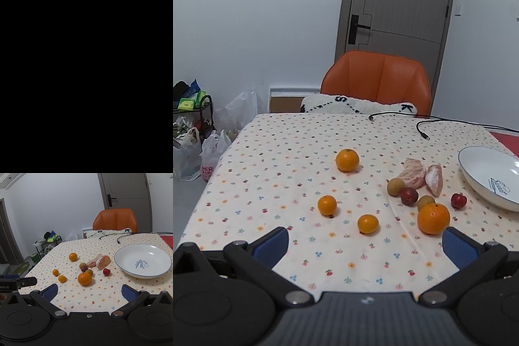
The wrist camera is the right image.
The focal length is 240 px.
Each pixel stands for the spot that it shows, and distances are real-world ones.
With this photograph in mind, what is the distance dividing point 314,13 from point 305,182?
159.9cm

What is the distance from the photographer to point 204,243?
0.237 metres

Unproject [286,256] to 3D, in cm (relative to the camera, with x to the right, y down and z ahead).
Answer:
(-6.7, 9.2, 24.1)

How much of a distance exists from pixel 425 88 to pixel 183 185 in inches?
67.18

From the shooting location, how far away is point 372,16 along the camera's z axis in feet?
4.799

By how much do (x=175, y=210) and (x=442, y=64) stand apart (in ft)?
7.572

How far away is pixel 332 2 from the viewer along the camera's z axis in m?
1.387

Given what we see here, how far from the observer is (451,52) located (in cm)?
155.8

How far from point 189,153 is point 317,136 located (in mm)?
1387

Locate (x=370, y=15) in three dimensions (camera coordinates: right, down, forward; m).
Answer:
(0.153, -1.178, 1.459)

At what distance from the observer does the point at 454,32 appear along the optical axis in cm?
146.0

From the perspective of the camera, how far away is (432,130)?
60.5 cm

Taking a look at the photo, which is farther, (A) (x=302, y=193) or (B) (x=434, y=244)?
(A) (x=302, y=193)

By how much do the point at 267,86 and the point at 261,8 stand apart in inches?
25.20

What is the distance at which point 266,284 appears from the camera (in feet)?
0.218

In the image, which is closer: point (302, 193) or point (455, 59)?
point (302, 193)

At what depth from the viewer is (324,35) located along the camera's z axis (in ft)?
4.994

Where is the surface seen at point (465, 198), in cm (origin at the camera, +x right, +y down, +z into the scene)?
(18.0, 3.9, 32.3)

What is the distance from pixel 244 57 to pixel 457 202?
5.884ft

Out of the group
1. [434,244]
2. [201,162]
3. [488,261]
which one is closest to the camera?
[488,261]

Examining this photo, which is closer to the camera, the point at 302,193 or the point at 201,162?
the point at 302,193

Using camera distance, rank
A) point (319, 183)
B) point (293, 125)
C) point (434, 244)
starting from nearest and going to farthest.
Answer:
1. point (434, 244)
2. point (319, 183)
3. point (293, 125)

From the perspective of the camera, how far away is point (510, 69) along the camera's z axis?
984 millimetres
